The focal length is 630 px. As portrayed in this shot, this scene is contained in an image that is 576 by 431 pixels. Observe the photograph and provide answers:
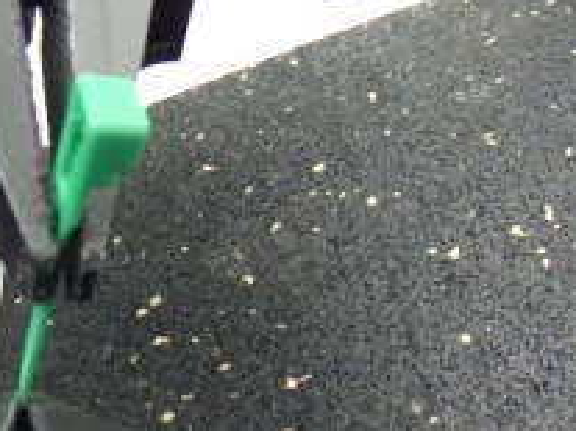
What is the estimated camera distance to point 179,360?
284 mm

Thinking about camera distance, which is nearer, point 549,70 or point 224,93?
point 549,70

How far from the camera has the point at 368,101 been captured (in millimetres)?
342

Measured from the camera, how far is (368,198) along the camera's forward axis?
30.8 centimetres

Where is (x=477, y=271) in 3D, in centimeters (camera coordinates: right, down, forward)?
(8.5, 2.3, 27.1)

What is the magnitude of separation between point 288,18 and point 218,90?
82 millimetres

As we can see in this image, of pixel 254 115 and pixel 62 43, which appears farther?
pixel 254 115

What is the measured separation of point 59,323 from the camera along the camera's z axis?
1.029 feet

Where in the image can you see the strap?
[34,340]

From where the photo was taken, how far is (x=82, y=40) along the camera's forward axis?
0.07 m

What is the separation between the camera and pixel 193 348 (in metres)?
0.29

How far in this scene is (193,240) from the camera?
0.32 meters

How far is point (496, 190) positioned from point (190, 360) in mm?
164

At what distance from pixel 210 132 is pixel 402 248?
0.454ft

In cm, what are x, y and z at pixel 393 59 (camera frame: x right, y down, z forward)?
(6.5, -8.6, 35.5)

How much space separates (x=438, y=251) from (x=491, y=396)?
7.0 cm

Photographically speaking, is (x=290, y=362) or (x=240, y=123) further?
(x=240, y=123)

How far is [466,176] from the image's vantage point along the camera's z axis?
30.0cm
